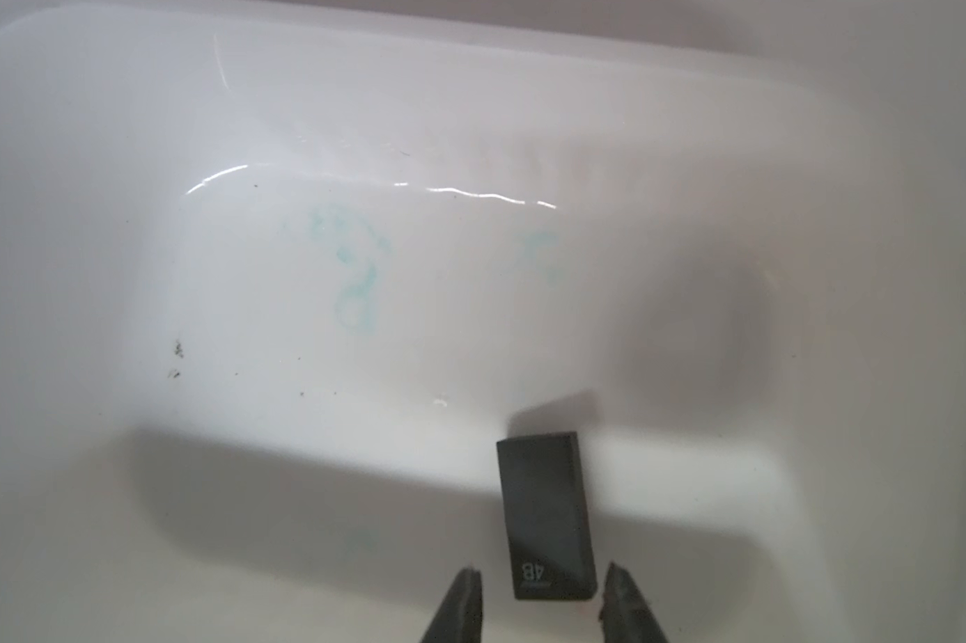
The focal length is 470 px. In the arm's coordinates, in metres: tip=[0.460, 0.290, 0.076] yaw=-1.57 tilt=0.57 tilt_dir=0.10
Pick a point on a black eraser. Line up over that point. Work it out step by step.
Black eraser: at (538, 459)
Where the gripper would land: (552, 523)
Gap right in the picture: about -0.004 m
Gap up in the picture: about 0.017 m
Picture right, in the arm's axes = (cos(yaw), sin(yaw)) = (cos(-1.57), sin(-1.57)) = (0.001, -1.000)
Picture up, in the arm's axes = (-sin(yaw), cos(yaw)) = (1.000, 0.001)
Move = gap right * picture right + gap up * picture up = -0.004 * (0.001, -1.000) + 0.017 * (1.000, 0.001) = (0.017, 0.004) m
Target = tip + move = (0.460, 0.290) + (0.017, 0.004) = (0.477, 0.294) m
Distance to move = sqrt(0.017^2 + 0.004^2) = 0.017 m
Lined up before the move (within 0.02 m)? 0.017 < 0.02, so yes
